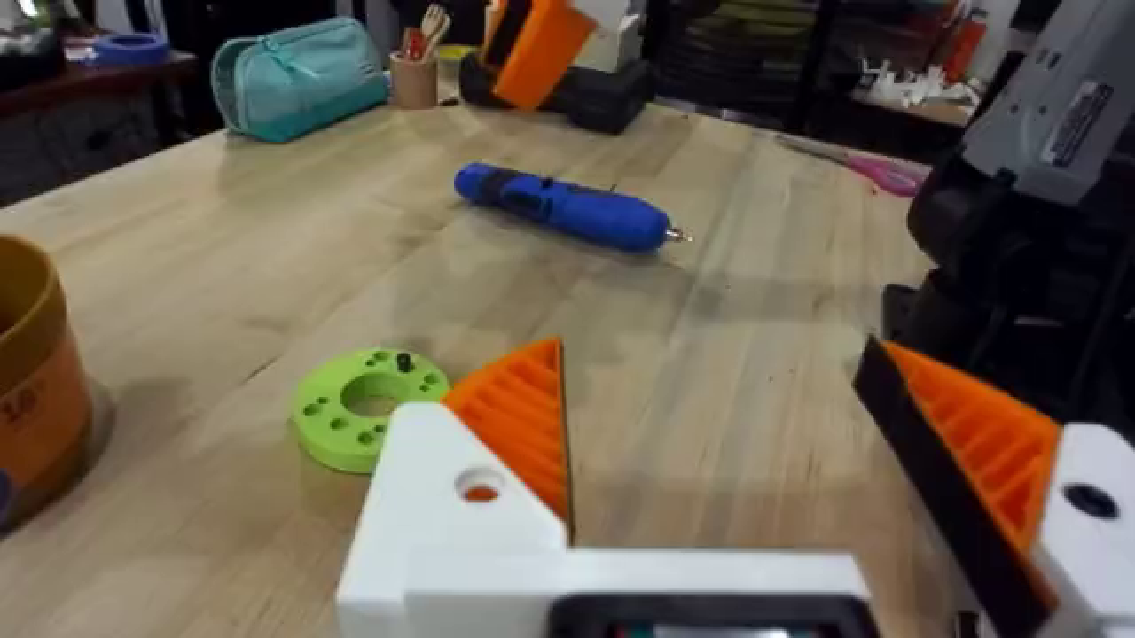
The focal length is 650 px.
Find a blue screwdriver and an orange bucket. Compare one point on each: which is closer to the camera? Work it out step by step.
Blue screwdriver: at (559, 199), depth ≈ 57.8 cm
Orange bucket: at (27, 399), depth ≈ 27.2 cm
Compare the depths: 27.2 < 57.8
Closer to the camera: orange bucket
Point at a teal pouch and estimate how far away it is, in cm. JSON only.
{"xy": [293, 80], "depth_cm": 69.2}
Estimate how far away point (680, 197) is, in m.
0.684
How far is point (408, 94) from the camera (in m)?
0.822
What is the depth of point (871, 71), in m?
1.798
